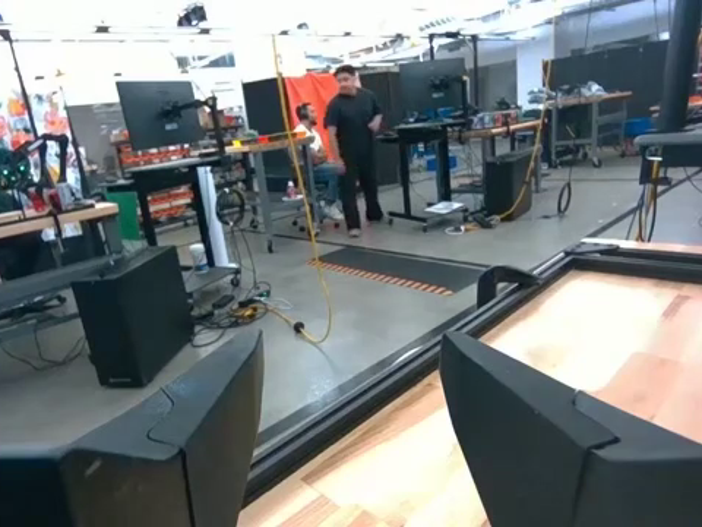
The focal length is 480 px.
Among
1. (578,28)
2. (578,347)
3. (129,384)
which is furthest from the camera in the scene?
(578,28)

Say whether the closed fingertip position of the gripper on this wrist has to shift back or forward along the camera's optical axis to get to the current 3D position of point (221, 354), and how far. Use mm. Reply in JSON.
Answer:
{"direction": "back", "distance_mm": 22}

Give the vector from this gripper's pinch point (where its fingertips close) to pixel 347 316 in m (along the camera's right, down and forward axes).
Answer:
(-0.029, 0.290, 2.650)

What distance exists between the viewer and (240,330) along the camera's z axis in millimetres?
2809

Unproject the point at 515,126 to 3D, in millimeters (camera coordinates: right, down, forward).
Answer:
(1298, -1088, 3897)

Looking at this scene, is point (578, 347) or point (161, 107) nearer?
point (578, 347)

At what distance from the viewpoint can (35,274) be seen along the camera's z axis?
7.837 feet

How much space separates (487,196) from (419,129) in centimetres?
81.9

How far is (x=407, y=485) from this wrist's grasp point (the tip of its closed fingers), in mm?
287

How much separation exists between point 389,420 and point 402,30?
5.657 m

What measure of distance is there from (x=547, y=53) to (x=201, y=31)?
12.345ft

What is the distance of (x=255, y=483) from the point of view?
356 mm

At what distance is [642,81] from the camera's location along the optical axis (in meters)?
4.991

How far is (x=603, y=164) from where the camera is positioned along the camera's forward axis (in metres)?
5.825

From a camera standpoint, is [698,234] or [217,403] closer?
[217,403]

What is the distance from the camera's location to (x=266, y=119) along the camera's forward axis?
4.740 metres

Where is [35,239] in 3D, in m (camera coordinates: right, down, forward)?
(-1.735, -0.134, 2.451)

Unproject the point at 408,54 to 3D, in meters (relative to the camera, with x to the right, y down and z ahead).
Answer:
(0.641, -2.363, 5.455)

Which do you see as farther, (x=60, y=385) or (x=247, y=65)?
(x=247, y=65)

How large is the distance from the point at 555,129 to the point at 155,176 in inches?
150.77

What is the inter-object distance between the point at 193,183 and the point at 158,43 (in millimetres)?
2413

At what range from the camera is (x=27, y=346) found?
9.444 ft

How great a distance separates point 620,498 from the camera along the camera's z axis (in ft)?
0.183

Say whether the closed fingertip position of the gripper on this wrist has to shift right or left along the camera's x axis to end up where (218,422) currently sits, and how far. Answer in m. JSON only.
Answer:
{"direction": "left", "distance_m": 0.020}

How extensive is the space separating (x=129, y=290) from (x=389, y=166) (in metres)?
3.094

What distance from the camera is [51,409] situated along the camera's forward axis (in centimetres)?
212.0

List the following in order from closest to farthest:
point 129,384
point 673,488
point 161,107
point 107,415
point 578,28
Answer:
point 673,488 → point 107,415 → point 129,384 → point 161,107 → point 578,28
